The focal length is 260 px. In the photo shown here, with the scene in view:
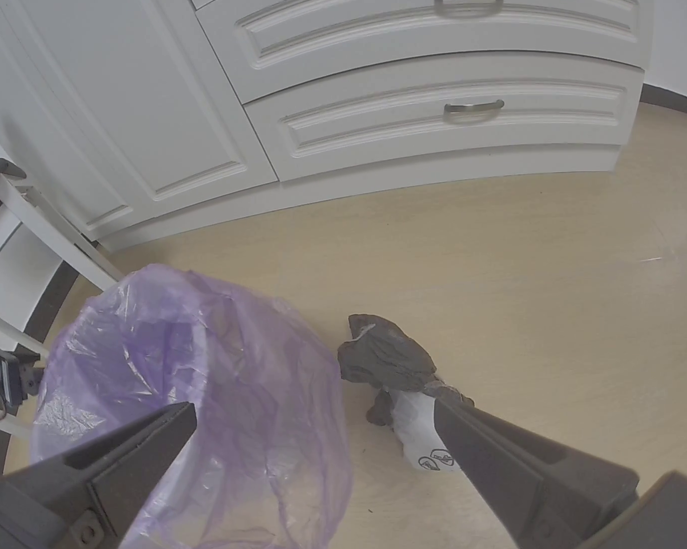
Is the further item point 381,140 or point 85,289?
point 85,289

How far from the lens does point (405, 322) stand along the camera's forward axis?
37.6 centimetres

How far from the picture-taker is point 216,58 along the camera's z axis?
322 millimetres

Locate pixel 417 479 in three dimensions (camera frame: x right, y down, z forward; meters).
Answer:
(0.092, 0.236, 0.252)

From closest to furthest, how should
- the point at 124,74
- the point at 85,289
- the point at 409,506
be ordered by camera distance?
the point at 409,506 → the point at 124,74 → the point at 85,289

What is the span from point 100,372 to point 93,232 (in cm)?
82.2

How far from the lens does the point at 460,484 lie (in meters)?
0.237

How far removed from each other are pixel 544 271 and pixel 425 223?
0.223 m

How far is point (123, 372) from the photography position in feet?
0.631

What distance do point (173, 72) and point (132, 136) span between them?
7.57 inches

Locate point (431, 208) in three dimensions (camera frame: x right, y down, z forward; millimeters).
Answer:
(176, -129, 504)

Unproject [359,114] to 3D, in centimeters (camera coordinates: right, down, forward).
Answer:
(3.3, -28.2, 41.9)

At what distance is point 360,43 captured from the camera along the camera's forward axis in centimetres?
32.0

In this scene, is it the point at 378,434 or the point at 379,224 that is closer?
the point at 378,434

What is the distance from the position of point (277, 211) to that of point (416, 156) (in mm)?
343

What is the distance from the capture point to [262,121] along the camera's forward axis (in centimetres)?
42.6

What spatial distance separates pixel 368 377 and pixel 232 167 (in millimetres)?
502

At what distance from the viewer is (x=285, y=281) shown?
1.561 ft

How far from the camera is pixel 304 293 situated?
0.451 m

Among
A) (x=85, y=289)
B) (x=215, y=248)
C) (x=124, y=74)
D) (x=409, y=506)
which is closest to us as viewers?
(x=409, y=506)

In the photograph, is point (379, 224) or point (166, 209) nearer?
point (379, 224)

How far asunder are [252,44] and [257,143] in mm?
186

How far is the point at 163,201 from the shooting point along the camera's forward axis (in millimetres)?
567
